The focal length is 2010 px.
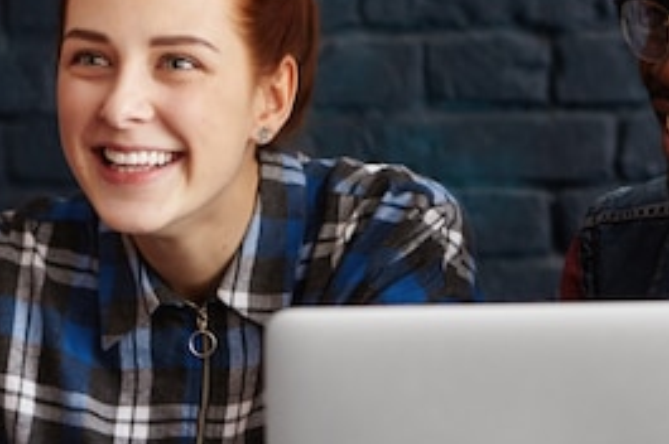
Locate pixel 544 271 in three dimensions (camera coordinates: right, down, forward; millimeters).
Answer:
(267, 63, 2569)

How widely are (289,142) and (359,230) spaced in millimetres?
209

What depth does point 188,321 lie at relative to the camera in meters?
2.08

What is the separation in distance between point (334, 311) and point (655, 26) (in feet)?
2.85

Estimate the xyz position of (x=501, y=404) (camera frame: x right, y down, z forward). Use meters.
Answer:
(0.10, 0.10, 1.15)

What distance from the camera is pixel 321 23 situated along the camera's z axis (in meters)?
2.55

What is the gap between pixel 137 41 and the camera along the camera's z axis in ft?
6.77

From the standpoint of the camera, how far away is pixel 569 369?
1144mm

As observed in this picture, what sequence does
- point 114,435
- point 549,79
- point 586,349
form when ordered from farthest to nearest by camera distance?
1. point 549,79
2. point 114,435
3. point 586,349

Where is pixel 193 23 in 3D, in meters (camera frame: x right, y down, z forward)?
(-0.15, -0.20, 2.08)

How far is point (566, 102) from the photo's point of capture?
2.54m

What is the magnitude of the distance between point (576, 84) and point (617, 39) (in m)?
0.07

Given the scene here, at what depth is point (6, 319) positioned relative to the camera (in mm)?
2085

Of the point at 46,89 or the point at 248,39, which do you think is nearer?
the point at 248,39

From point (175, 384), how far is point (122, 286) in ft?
0.41

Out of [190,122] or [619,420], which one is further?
[190,122]

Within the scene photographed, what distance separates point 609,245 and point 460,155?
1.49 feet

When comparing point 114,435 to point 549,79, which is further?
point 549,79

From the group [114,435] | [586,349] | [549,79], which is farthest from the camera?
[549,79]

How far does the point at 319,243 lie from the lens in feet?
6.94

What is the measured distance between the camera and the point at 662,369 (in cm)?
115

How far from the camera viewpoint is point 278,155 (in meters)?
2.20

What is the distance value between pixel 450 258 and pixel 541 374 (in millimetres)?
932
